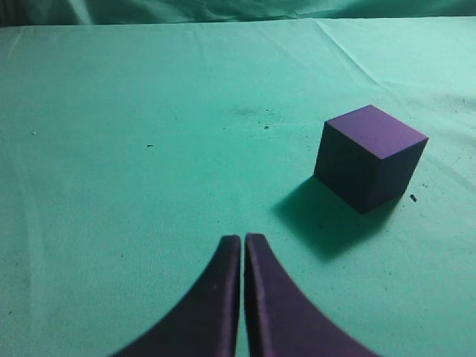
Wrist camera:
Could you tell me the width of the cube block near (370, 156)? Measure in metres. 0.085 m
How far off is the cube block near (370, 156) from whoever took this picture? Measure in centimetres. 27.6 cm
